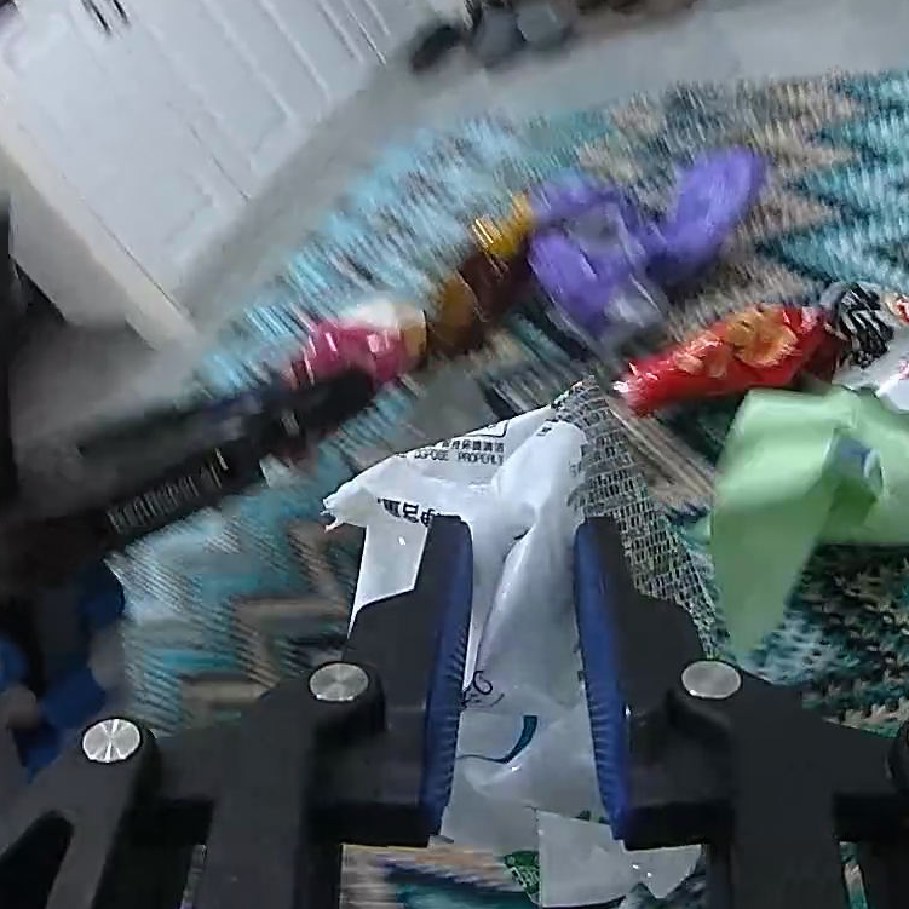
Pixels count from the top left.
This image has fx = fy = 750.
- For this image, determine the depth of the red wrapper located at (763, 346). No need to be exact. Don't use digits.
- Twenty-one centimetres.
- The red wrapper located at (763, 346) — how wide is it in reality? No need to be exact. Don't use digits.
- Two centimetres.
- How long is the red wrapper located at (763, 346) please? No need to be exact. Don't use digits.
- Six centimetres.
